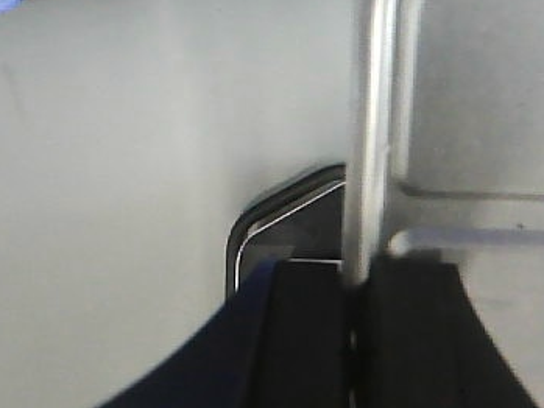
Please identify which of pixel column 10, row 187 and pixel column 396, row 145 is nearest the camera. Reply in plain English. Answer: Pixel column 396, row 145 sits closer.
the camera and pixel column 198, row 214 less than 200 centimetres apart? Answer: yes
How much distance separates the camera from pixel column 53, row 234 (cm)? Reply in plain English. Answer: Close to 102.1 centimetres.
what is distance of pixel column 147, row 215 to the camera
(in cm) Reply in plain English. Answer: It's 104.7 centimetres away.
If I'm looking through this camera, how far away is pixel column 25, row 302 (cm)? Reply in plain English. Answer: Depth: 103.8 centimetres.
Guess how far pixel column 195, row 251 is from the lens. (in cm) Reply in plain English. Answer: 107.9 centimetres, roughly.
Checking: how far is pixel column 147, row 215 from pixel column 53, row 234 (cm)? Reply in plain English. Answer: Somewhere around 11.8 centimetres.
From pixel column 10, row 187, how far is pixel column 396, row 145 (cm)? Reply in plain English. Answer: That's roughly 93.8 centimetres.
